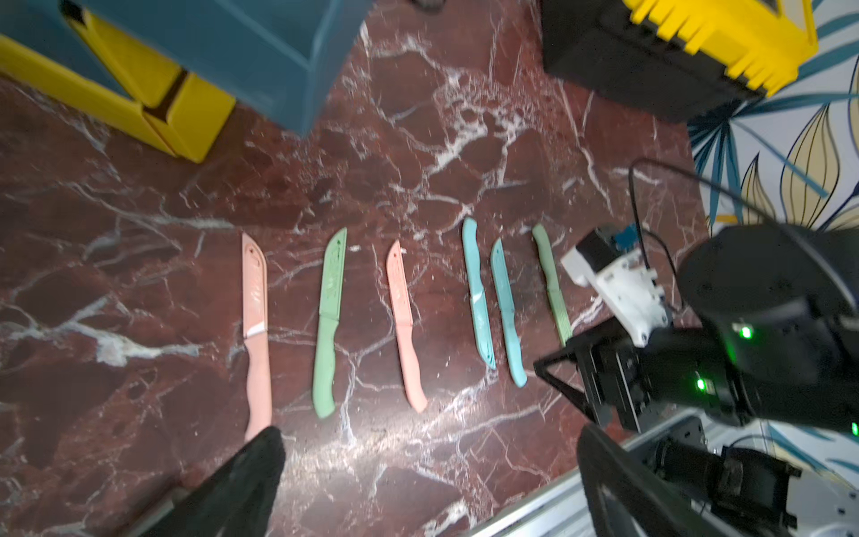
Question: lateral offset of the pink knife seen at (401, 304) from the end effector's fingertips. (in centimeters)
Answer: Looks like 3.0 centimeters to the left.

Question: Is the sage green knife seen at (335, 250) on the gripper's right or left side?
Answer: Looks like left.

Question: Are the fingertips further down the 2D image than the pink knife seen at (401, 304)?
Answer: Yes.

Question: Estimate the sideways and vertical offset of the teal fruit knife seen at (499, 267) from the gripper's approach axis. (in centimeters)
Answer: In gripper coordinates, pointing the fingers straight at the teal fruit knife seen at (499, 267) calls for a shift of 9.1 centimeters to the right and 8.5 centimeters down.

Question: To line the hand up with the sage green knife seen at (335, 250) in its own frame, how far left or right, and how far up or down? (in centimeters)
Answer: Move 9.4 centimeters to the left and 3.5 centimeters down.

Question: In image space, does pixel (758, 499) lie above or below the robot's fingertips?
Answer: In the photo, pixel (758, 499) is below the robot's fingertips.

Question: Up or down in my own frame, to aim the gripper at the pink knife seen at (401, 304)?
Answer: For pointing at the pink knife seen at (401, 304), the required vertical shift in the gripper's frame is down.

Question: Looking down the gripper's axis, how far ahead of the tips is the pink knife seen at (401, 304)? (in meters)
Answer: 0.210 meters in the pointing direction.

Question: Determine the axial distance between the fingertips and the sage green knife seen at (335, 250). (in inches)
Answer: 8.5 inches more.

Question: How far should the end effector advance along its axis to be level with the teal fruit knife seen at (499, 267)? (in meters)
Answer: 0.280 meters forward.

